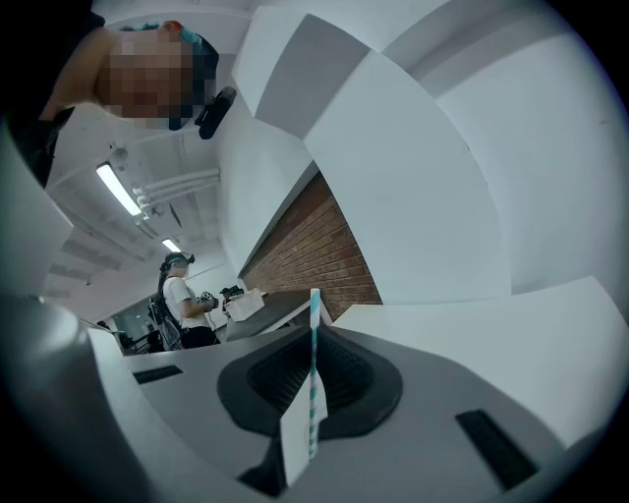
Question: What is the distance between the camera and the spot at pixel (232,336)? Answer in a sentence.
Answer: It's 923 millimeters away.

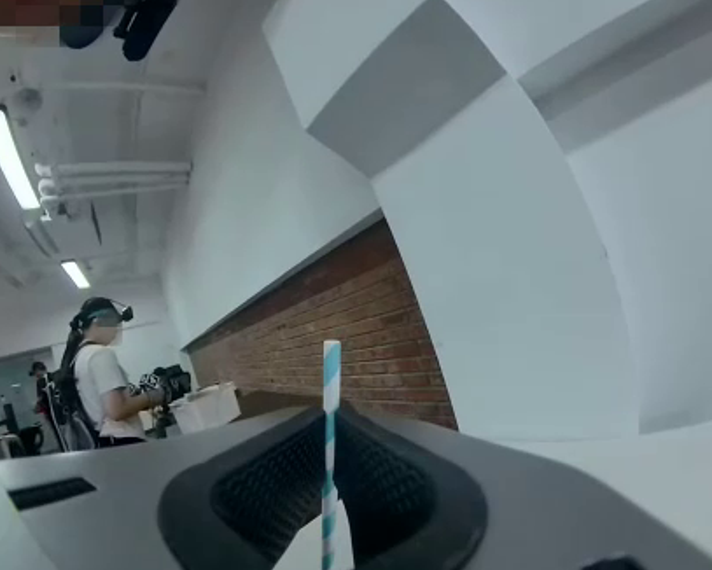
Question: What is the distance between the camera and the straw at (331,378)? Answer in a sentence.
Answer: It's 111 millimeters away.

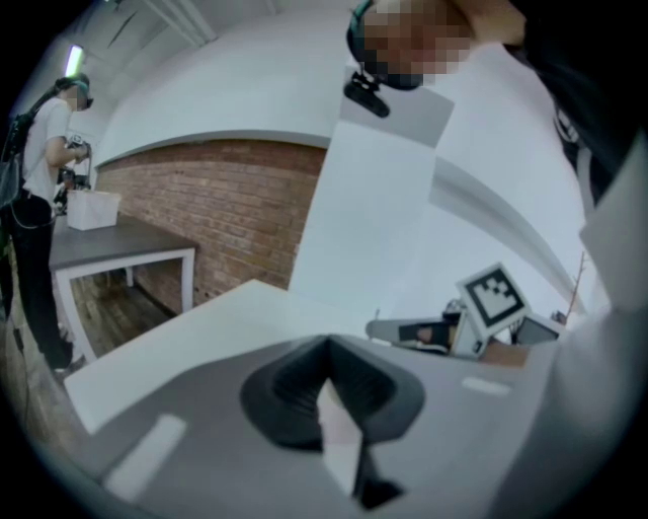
Question: What is the distance between the camera and the brick wall at (234,214)? Answer in a sentence.
Answer: It's 745 millimeters away.

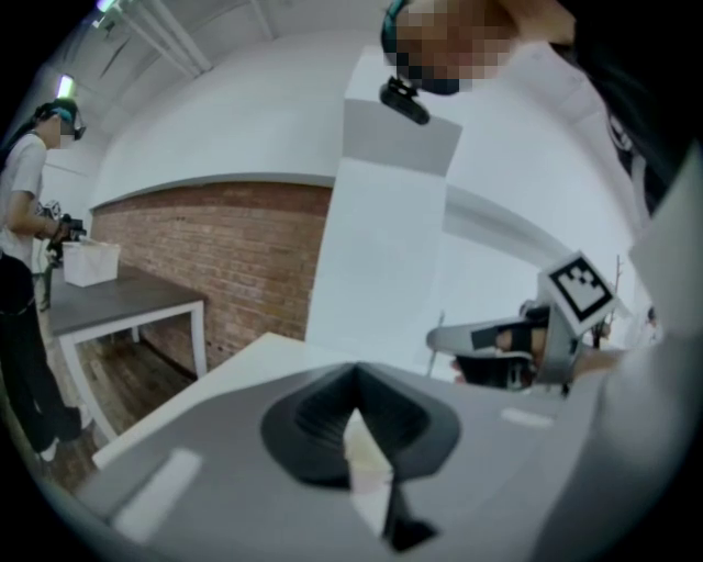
Question: What is the distance between the camera and the spot at pixel (360,261)? Answer in a sentence.
Answer: It's 546 millimeters away.

